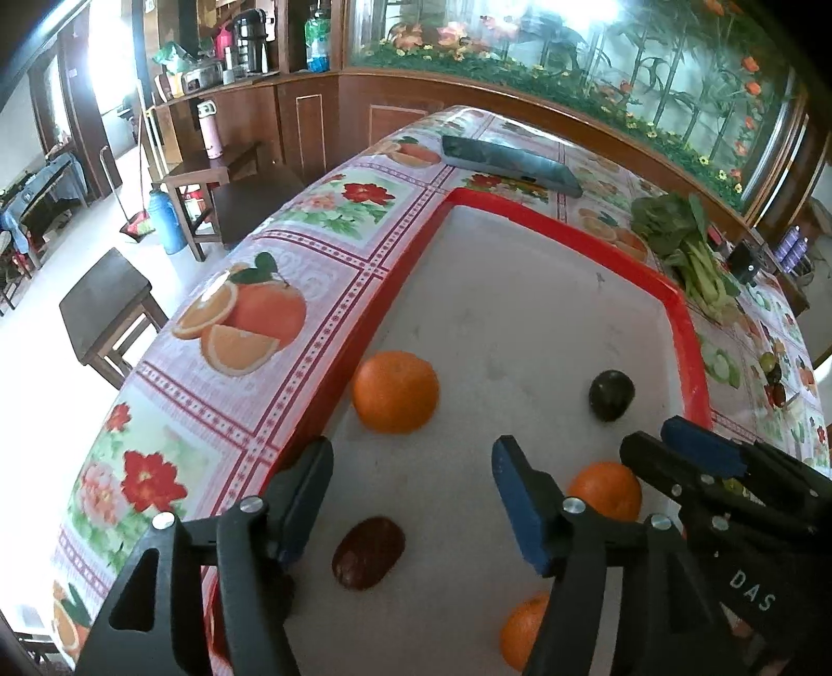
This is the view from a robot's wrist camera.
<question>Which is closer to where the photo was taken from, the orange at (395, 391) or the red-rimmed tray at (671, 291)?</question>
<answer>orange</answer>
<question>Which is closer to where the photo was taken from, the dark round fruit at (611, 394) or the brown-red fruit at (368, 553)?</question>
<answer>brown-red fruit</answer>
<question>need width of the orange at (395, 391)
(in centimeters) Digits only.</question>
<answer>3.6</answer>
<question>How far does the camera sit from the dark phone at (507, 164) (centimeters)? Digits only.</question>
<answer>28.8</answer>
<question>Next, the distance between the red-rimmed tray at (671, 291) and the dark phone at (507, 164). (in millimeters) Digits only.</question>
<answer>213</answer>
